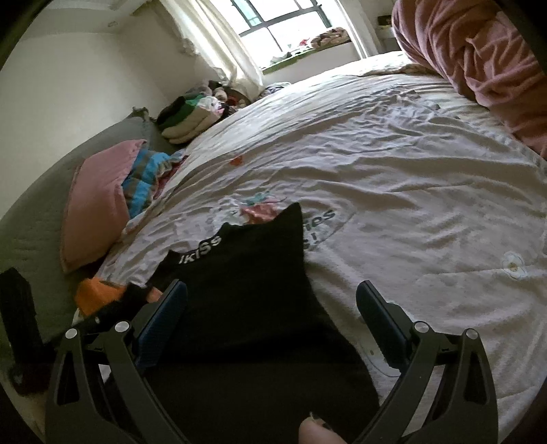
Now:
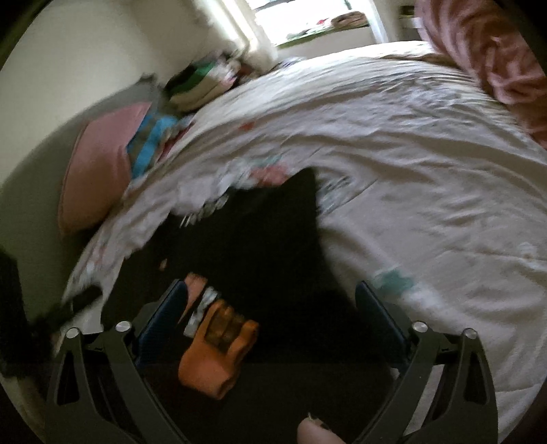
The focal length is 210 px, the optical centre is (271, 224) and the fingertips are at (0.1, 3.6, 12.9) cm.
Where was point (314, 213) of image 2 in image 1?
[299, 250]
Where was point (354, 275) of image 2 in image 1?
[337, 306]
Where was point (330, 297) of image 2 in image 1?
[319, 322]
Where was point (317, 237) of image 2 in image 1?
[302, 272]
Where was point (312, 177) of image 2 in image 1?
[297, 214]
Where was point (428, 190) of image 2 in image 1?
[408, 215]
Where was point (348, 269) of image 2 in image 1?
[332, 301]
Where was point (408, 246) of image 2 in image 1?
[388, 273]
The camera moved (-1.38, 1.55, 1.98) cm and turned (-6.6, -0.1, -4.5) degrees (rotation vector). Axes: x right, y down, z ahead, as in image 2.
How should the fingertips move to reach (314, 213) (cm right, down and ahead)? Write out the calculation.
Same point in image 1: (299, 250)
Lens distortion: small
Corrected for the turn = (299, 250) rotated by (6.6, 0.1, 4.5) degrees = (298, 228)
Disparity in x = 298 - 314 = -16 px
Pixels from centre = 298 - 271 = 27 px
Depth = (focal length * move right - pixels from centre * move ahead) / disparity = (210 * (-1.38) - 27 * 1.98) / (-16) = (-289.8 - 53.46) / (-16) = -343.26 / (-16) = 21.5 cm
Right of the camera = (x - centre x) * depth / focal length = (314 - 271) * 21.5 / 210 = 4.4 cm
Down from the camera = (y - centre y) * depth / focal length = (213 - 224) * 21.5 / 210 = -1.1 cm
From the fingertips = (right, down, depth) - fingertips = (4.4, -1.1, 21.5) - (0.1, 3.6, 12.9) = (4.3, -4.7, 8.6) cm
Between the fingers? no
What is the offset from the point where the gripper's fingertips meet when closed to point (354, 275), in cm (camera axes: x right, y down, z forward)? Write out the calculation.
Same point in image 1: (337, 306)
Lens distortion: small
Corrected for the turn = (337, 306) rotated by (6.6, 0.1, 4.5) degrees = (329, 284)
Disparity in x = 329 - 354 = -25 px
Pixels from centre = 329 - 271 = 58 px
Depth = (focal length * move right - pixels from centre * move ahead) / disparity = (210 * (-1.38) - 58 * 1.98) / (-25) = (-289.8 - 114.84) / (-25) = -404.64 / (-25) = 16.2 cm
Right of the camera ≈ 6.9 cm
Down from the camera ≈ 4.2 cm
From the fingertips = (right, down, depth) - fingertips = (6.9, 4.2, 16.2) - (0.1, 3.6, 12.9) = (6.8, 0.6, 3.3) cm
Between the fingers? no
